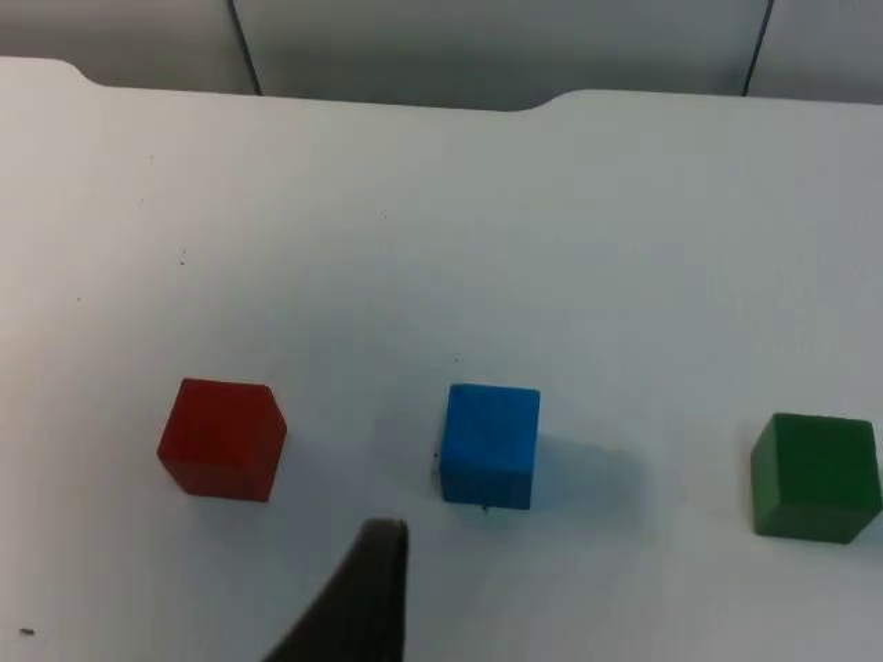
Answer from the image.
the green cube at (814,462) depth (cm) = 41.7
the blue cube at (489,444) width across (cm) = 4.8
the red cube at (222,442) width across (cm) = 6.7
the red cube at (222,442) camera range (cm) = 44.4
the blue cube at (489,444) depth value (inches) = 17.0
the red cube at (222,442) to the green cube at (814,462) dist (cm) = 30.0
